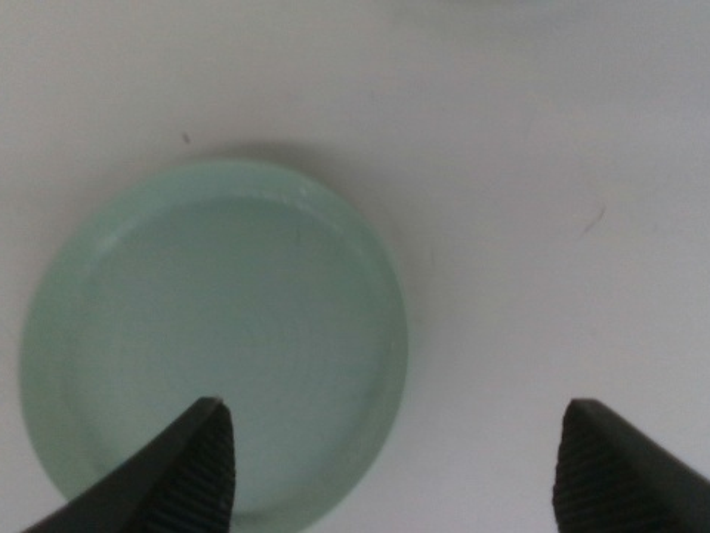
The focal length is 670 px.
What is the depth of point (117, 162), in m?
0.354
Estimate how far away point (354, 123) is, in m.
0.342
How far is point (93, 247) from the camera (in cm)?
34.1
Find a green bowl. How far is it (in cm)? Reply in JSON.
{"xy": [219, 293], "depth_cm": 32.9}
